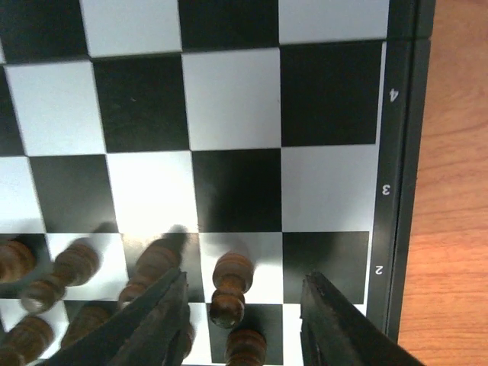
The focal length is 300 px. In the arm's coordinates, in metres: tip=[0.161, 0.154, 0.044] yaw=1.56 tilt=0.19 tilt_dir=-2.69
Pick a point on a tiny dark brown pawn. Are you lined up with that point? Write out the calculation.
Tiny dark brown pawn: at (246, 345)
Spot straight below the gripper: (251, 265)
Offset right in the picture ≈ -0.002 m
Offset up in the picture ≈ -0.035 m
Picture right, in the arm's axes = (cos(yaw), sin(yaw)) = (cos(1.56), sin(1.56)) = (0.011, 1.000)
Picture up, in the arm's axes = (-sin(yaw), cos(yaw)) = (-1.000, 0.011)
Move = offset right × picture right + offset up × picture up = -0.002 × (0.011, 1.000) + (-0.035) × (-1.000, 0.011) = (0.035, -0.002) m
Goal = tip + move = (0.161, 0.154) + (0.035, -0.002) = (0.196, 0.152) m
Distance to move = √(0.035² + (-0.002)²) = 0.035 m
Lined up (within 0.02 m)? 0.035 ≥ 0.02, so no
